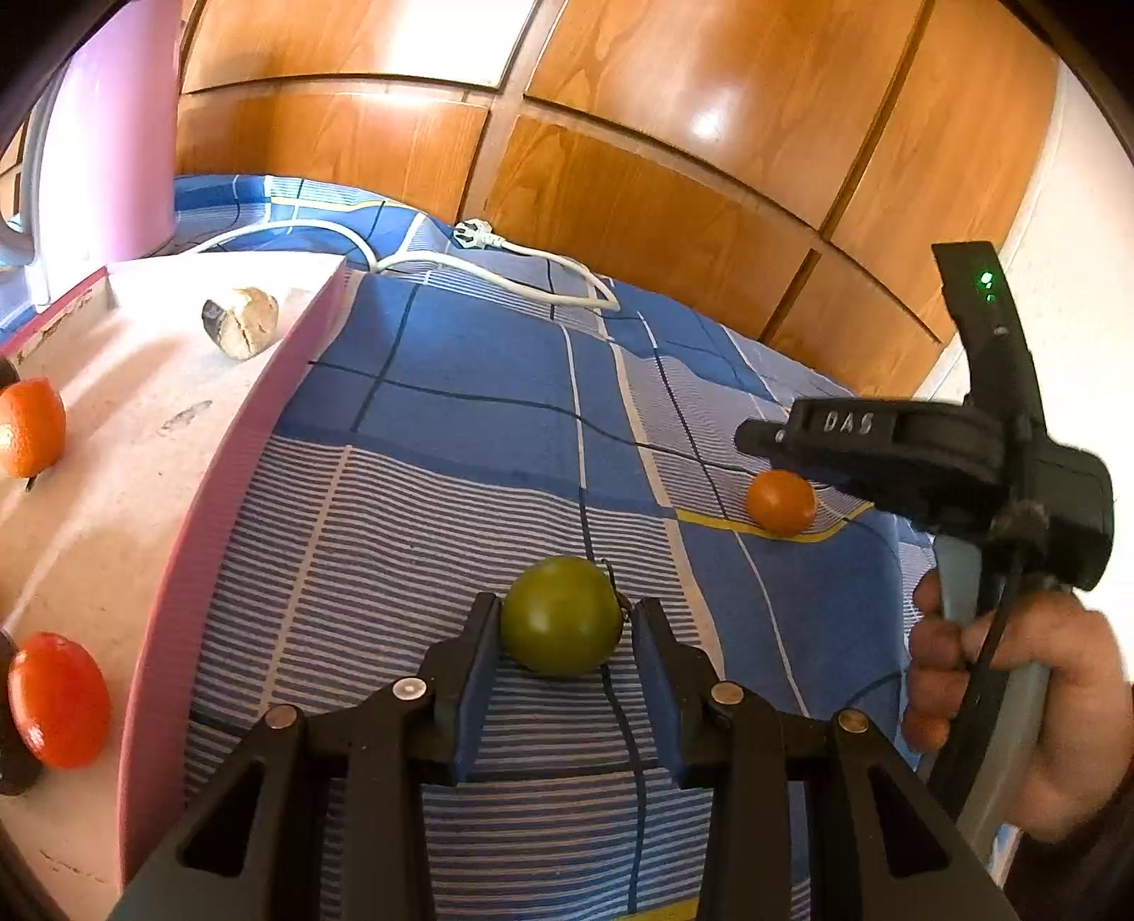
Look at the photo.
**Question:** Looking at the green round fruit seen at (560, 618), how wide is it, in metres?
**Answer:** 0.031 metres.

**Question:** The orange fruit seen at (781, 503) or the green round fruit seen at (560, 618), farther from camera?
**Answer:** The orange fruit.

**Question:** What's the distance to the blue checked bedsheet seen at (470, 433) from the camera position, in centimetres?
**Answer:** 17.7 centimetres.

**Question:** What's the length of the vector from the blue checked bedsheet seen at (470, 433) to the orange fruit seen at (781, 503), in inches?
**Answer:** 5.9 inches.

